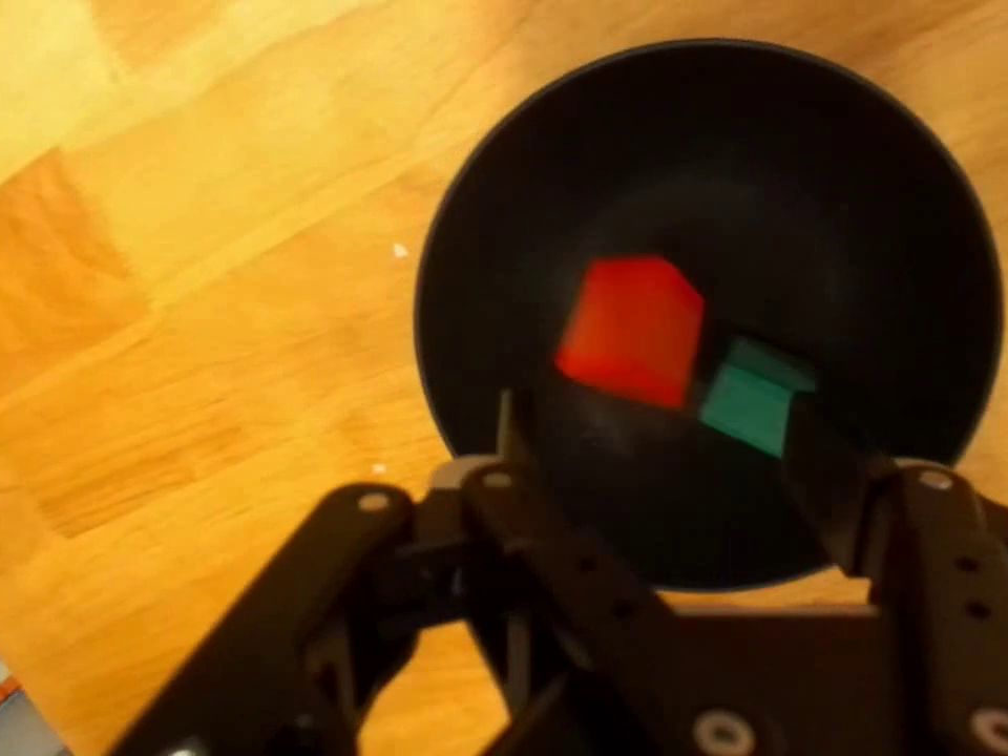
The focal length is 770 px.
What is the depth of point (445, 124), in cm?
28.3
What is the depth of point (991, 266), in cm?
20.6
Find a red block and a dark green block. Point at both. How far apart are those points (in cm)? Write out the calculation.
Red block: pixel (635, 332), depth ≈ 24.4 cm
Dark green block: pixel (751, 408), depth ≈ 25.7 cm
Difference across the image ≈ 4.7 cm
Depth difference = 25.7 − 24.4 = 1.3 cm
Straight-line distance = √(difference across the image² + depth difference²) = √(4.7² + 1.3²) = 4.9 cm
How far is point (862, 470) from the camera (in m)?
0.13
